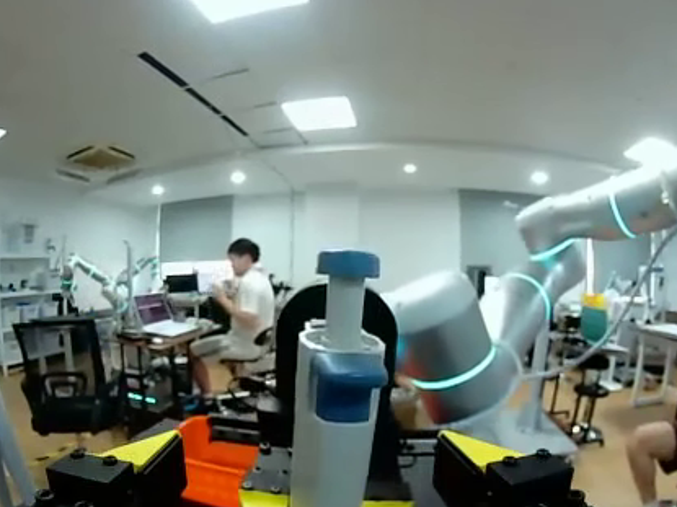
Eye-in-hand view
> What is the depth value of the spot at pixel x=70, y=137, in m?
approx. 2.678 meters
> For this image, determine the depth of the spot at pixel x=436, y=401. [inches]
approx. 13.1 inches
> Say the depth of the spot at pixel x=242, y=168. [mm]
approx. 4430 millimeters
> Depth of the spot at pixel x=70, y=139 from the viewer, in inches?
approx. 106.8 inches
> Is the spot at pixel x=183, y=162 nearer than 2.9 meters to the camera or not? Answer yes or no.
no
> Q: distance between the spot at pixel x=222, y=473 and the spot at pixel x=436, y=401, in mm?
approx. 298 millimeters
